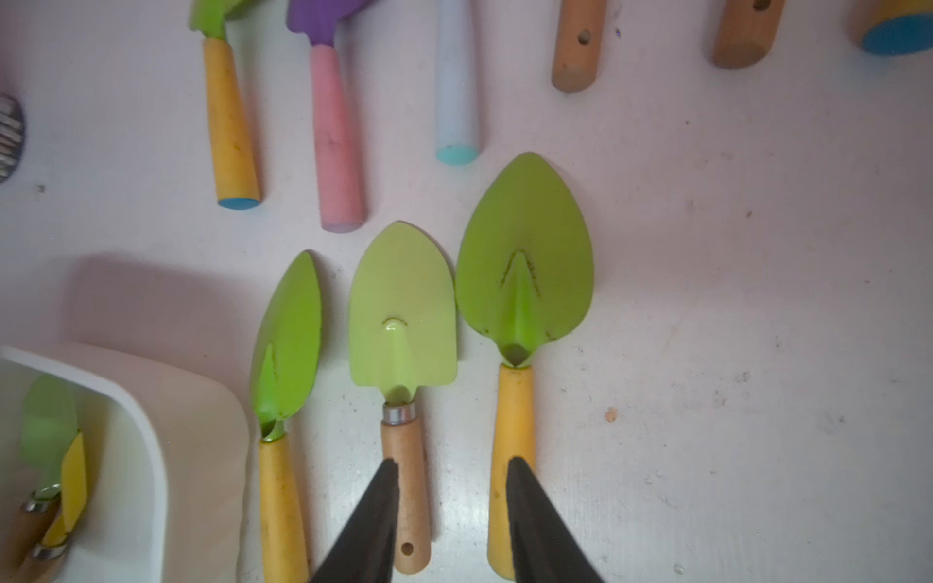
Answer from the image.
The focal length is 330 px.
<question>If the picture were mirrored vertically, on which side of the lime shovel at (526, 249) would the handle at (280, 508) show up, left or right?</question>
<answer>left</answer>
<question>Reading the image from its top edge downward, does the blade at (286, 349) come before the handle at (280, 508)?</question>
<answer>yes</answer>
<question>In a frame centered on the lime shovel at (526, 249) with image x pointing right, is the x coordinate of the blade at (286, 349) positive or negative?</question>
<answer>negative</answer>
<question>In a selfie-style mirrored version of this photo, is the handle at (280, 508) on the right side?</question>
<answer>yes</answer>
